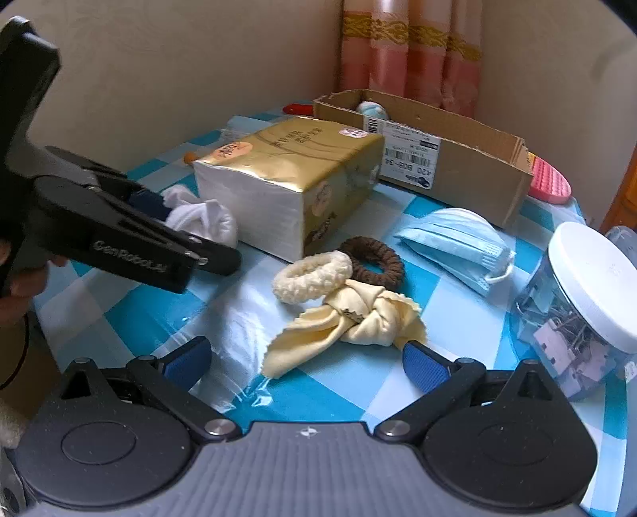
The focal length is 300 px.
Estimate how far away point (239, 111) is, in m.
0.447
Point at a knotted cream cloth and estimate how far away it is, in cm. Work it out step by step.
Location: (359, 313)
Opposite edges: (276, 337), (417, 304)
Apparent span = sqrt((417 - 276)**2 + (337 - 304)**2) = 145 px
Physical span ~ 7.5 cm
Depth = focal length * physical span / apparent span = 300 * 7.5 / 145 = 15.5 cm
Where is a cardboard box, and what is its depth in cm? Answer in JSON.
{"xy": [441, 155], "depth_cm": 23.5}
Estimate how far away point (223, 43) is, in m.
0.340
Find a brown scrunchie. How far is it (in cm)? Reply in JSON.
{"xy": [370, 250], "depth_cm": 20.2}
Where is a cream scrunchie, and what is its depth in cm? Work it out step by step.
Location: (313, 277)
Opposite edges: (274, 292), (351, 262)
Apparent span = sqrt((351 - 274)**2 + (292 - 262)**2) = 83 px
Physical span ~ 4.6 cm
Depth = focal length * physical span / apparent span = 300 * 4.6 / 83 = 16.6 cm
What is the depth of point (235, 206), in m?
0.196
